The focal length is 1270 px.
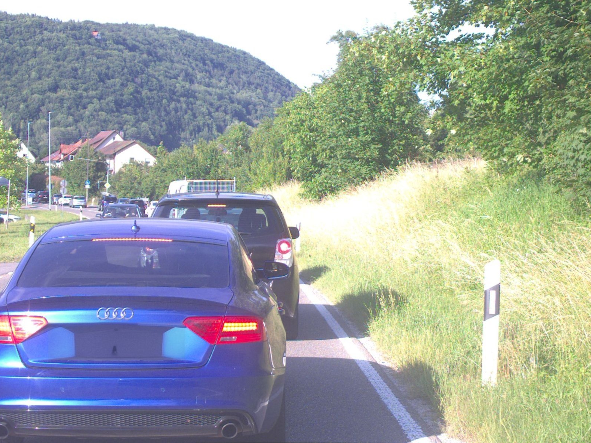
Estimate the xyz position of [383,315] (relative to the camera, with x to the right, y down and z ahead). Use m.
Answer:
(1.06, 1.12, 15.09)

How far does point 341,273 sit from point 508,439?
16.7 m

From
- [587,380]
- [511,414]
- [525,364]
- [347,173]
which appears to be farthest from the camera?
[347,173]

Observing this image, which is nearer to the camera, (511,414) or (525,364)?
(511,414)

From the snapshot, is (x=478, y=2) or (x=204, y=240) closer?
(x=204, y=240)

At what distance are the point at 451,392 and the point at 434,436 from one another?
1170 millimetres

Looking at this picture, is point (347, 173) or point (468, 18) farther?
point (347, 173)

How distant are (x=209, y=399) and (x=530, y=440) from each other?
217cm

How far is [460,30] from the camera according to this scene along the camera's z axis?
27846mm

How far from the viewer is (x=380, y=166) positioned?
2266 inches

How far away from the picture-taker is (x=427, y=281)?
19.5m

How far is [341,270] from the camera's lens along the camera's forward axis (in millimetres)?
25106

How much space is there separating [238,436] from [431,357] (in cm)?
451

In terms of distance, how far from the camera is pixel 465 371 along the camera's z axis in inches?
425

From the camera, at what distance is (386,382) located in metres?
10.8

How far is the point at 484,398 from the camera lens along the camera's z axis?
29.9ft

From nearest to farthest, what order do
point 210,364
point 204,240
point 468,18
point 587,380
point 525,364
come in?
point 210,364 → point 204,240 → point 587,380 → point 525,364 → point 468,18

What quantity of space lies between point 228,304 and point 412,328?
23.8ft

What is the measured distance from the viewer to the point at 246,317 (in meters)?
6.65

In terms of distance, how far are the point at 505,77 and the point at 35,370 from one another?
19.1 metres

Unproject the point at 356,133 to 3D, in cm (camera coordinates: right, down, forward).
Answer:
(276, -394, 5718)

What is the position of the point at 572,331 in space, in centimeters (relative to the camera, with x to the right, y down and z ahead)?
(236, 93, 1084)

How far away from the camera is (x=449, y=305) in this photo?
15.8m
